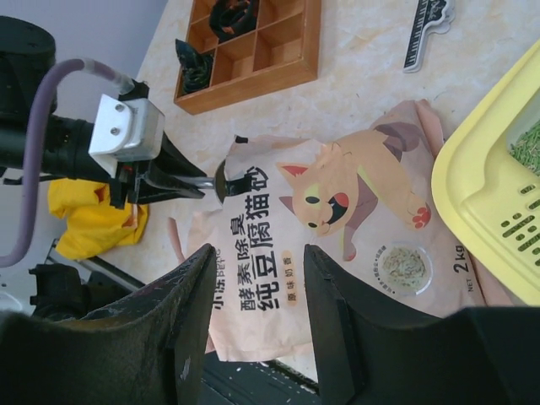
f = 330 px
Compared with the brown wooden compartment tray seen at [274, 71], is the litter box seen at [486, 194] farther from the camera or closer to it?
=> closer
To put the litter box seen at [486, 194] at the brown wooden compartment tray seen at [274, 71], which way in the frame must it move? Answer with up or down.
=> up
The brown wooden compartment tray seen at [274, 71] is fixed in place; which horizontal direction should the litter box seen at [486, 194] be shifted to reach it?
=> left
